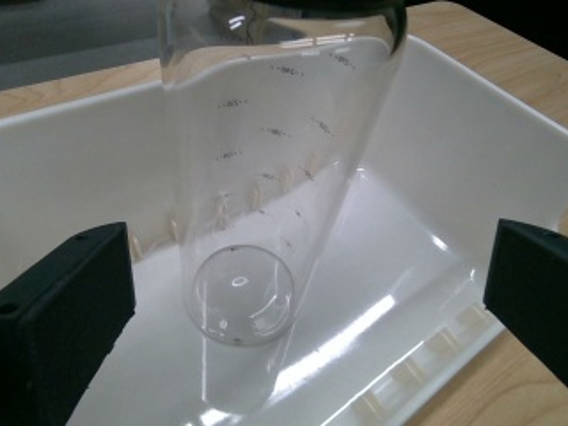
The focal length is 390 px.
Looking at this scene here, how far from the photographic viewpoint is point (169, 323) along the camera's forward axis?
181mm

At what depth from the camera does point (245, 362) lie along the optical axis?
17.6 cm

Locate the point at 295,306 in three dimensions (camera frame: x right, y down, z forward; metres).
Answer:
(0.006, 0.047, 0.196)

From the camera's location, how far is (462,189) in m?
0.215

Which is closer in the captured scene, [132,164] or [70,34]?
[132,164]

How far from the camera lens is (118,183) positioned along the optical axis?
0.166m

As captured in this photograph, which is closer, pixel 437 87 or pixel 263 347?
pixel 263 347

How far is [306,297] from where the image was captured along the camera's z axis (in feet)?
0.658

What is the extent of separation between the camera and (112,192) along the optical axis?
0.167 metres

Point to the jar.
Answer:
(274, 167)

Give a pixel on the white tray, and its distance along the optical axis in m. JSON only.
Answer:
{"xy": [504, 151], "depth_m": 0.190}

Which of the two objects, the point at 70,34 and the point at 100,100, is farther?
the point at 70,34

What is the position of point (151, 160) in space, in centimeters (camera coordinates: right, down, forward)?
(-5.9, -2.3, 16.9)

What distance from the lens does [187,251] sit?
20.5cm

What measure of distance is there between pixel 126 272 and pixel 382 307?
149 mm

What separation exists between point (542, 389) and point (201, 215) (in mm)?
190

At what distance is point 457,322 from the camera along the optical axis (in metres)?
0.204

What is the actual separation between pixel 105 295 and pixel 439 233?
20.5 centimetres

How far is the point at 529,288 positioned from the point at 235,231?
0.504 ft
